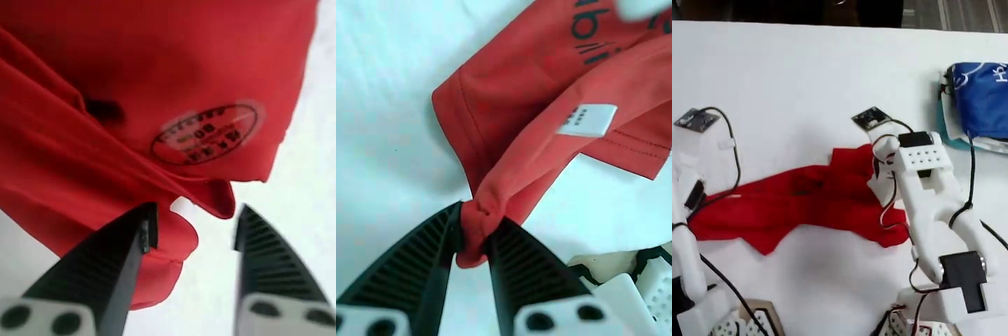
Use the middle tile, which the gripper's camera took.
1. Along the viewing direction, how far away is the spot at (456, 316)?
24.0cm
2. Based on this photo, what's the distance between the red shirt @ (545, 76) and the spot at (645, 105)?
4.9cm
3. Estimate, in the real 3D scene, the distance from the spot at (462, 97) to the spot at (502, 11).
4.3cm
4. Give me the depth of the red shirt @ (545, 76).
14.7cm
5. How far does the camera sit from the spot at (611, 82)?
14.0cm
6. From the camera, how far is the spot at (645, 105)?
15.5cm
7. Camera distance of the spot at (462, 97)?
14.7cm
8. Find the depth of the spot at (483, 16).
14.6cm
